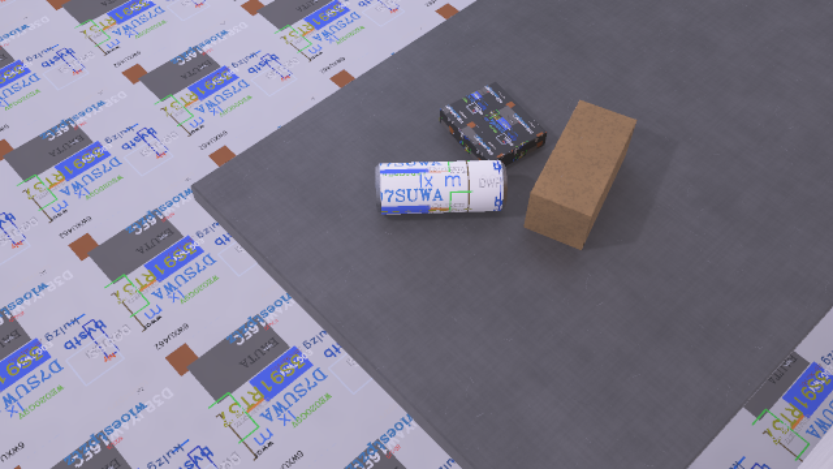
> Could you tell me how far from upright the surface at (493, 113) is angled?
~90 deg
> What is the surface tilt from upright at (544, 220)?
~0 deg
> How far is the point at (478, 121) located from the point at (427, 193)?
~13.2cm
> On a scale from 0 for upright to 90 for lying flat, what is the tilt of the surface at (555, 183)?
~90 deg
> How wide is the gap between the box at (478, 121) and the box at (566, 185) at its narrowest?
~2.2cm
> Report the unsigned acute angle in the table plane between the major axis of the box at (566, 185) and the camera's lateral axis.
~64 deg
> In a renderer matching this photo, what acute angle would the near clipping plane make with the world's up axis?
~55 deg
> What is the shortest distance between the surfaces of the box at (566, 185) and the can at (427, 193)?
~2.3cm
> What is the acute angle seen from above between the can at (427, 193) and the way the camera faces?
~86 deg
